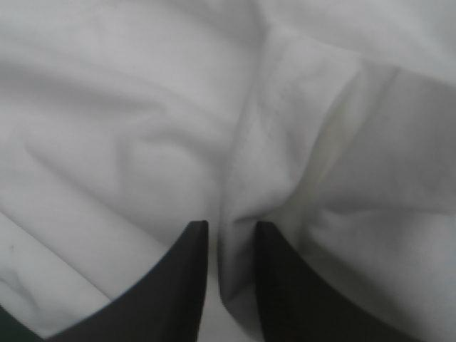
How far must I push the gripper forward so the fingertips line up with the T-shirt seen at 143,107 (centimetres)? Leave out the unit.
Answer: 4
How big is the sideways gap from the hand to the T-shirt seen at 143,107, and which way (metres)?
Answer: 0.04 to the left
